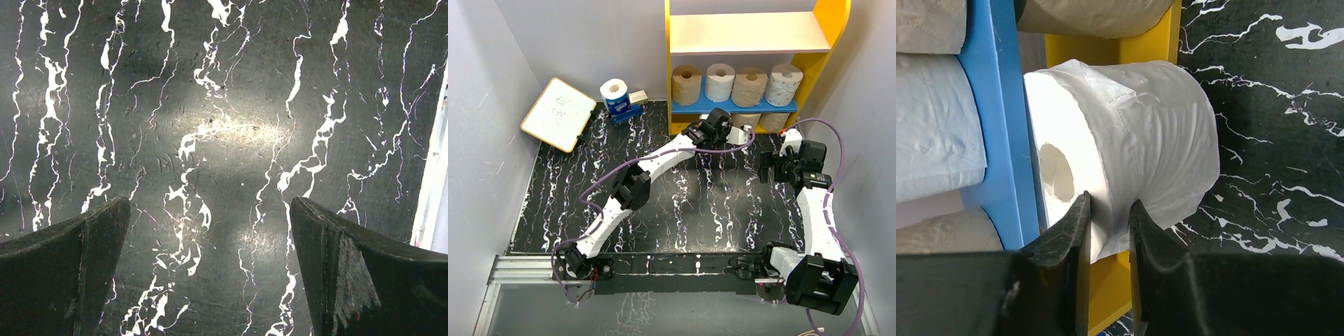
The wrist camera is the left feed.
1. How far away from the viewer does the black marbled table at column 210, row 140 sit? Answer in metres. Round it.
About 0.29 metres.
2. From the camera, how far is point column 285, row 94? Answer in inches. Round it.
About 11 inches.
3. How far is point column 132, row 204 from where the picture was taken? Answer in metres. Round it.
About 0.29 metres.
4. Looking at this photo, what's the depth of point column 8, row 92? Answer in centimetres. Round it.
About 29 centimetres.
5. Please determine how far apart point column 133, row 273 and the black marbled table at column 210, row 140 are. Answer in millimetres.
About 165 millimetres.
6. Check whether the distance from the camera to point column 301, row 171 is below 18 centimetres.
No.
